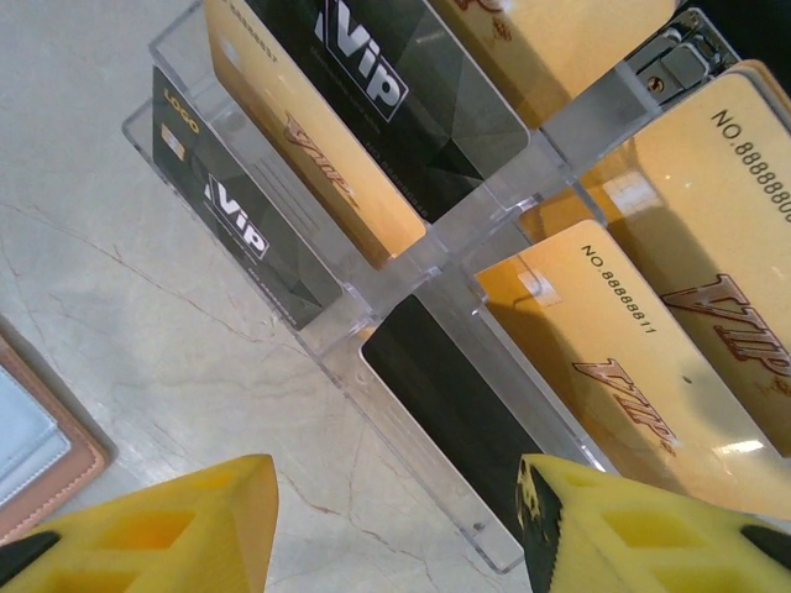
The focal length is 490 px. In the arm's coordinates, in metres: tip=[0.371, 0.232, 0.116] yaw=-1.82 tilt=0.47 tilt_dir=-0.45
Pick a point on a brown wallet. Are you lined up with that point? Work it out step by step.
Brown wallet: at (83, 462)
Where the gripper would land: (371, 386)
Gap right in the image ≈ -0.111 m
Gap up in the image ≈ -0.027 m
Image right, in the arm's axes = (cos(yaw), sin(yaw)) = (cos(-1.82), sin(-1.82)) = (-0.247, -0.969)
Image up, in the arm's axes = (-sin(yaw), cos(yaw)) = (0.969, -0.247)
Move = gap right × image right + gap up × image up = -0.111 × (-0.247, -0.969) + (-0.027) × (0.969, -0.247) = (0.001, 0.114) m
New position = tip + move = (0.371, 0.232) + (0.001, 0.114) = (0.372, 0.346) m
Distance to move = √(0.001² + 0.114²) = 0.114 m
Lined up (within 0.02 m)? 0.114 ≥ 0.02, so no
